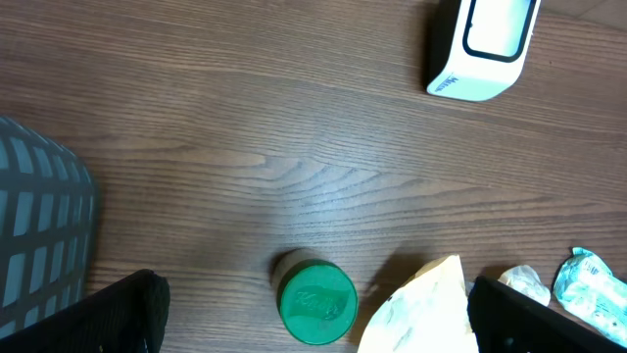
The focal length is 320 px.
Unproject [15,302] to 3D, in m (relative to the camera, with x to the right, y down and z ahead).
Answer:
(-0.162, 0.067, 0.171)

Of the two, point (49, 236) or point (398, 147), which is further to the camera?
point (398, 147)

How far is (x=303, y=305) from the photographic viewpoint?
0.256 metres

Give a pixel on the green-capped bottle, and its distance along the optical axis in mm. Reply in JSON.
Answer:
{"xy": [315, 301], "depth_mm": 259}

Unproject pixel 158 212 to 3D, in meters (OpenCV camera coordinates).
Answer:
(-0.157, 0.035, 0.317)

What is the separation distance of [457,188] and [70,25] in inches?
17.88

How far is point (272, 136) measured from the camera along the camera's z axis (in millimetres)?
346

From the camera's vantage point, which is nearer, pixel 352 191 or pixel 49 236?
pixel 49 236

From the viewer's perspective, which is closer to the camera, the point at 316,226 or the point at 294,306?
the point at 294,306

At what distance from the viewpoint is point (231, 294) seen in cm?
32.5

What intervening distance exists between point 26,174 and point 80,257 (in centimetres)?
11.4

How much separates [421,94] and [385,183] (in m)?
0.120

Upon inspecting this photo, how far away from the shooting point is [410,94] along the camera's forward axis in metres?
0.383

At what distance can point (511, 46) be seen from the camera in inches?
13.12

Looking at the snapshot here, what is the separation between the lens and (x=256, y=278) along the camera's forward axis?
0.331m

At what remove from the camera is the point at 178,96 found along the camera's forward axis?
329 mm

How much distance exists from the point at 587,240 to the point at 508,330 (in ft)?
1.533

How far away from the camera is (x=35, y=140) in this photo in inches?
8.03
